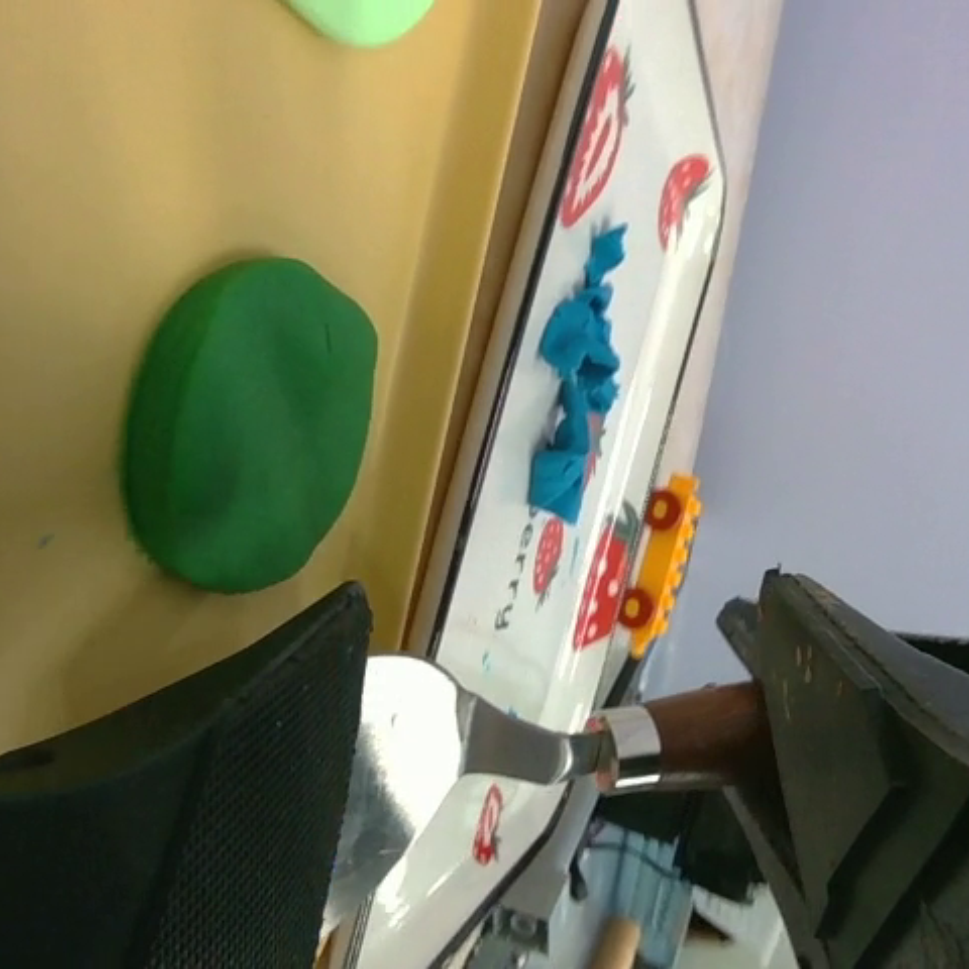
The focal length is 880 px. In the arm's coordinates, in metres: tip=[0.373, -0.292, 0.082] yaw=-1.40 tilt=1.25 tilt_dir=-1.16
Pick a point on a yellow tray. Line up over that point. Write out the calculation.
Yellow tray: at (168, 136)
Going straight down, the gripper lands at: (292, 529)
Error right in the picture: about -0.006 m
Error up in the picture: about 0.072 m
Picture right, in the arm's axes = (cos(yaw), sin(yaw)) = (cos(-1.40), sin(-1.40)) = (0.170, -0.985)
Picture up, in the arm's axes = (-sin(yaw), cos(yaw)) = (0.985, 0.170)
Move = error right * picture right + error up * picture up = -0.006 * (0.170, -0.985) + 0.072 * (0.985, 0.170) = (0.070, 0.018) m
Goal = tip + move = (0.373, -0.292) + (0.070, 0.018) = (0.443, -0.274) m
Length of the move = sqrt(0.070^2 + 0.018^2) = 0.072 m
Lined up before the move (within 0.02 m)? 0.072 >= 0.02, so no
